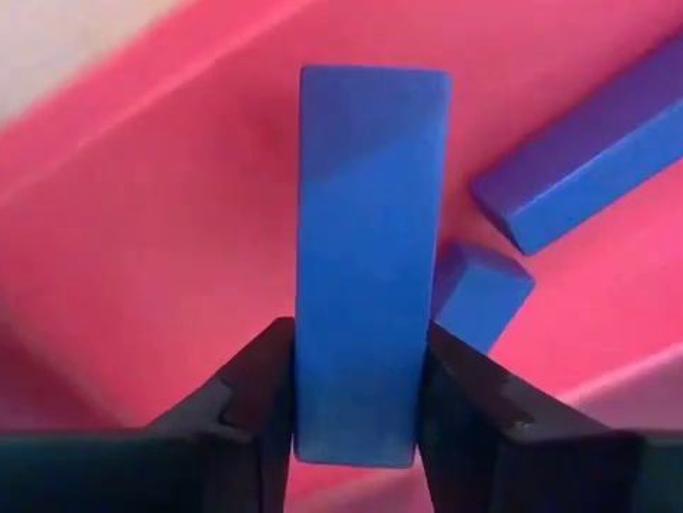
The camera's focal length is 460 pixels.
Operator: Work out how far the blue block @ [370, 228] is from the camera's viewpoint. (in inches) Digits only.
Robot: 3.2
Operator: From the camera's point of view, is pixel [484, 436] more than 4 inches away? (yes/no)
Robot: no
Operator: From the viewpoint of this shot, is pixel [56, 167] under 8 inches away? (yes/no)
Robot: yes
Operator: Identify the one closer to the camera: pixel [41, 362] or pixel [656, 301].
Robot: pixel [41, 362]
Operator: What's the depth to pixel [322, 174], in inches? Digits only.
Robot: 3.1
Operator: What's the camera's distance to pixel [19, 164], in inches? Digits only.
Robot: 4.6
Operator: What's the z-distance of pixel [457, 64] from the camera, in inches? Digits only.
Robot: 4.7
